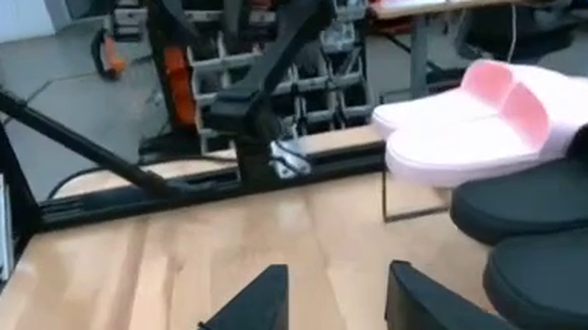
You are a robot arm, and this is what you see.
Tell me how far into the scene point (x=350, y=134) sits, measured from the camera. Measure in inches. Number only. 36
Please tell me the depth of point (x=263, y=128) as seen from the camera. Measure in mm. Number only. 732
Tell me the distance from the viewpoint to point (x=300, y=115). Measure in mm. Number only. 2433
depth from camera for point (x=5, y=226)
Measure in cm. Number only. 68
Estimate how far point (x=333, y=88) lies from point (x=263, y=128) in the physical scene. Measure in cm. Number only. 175
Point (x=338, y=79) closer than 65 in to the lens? no
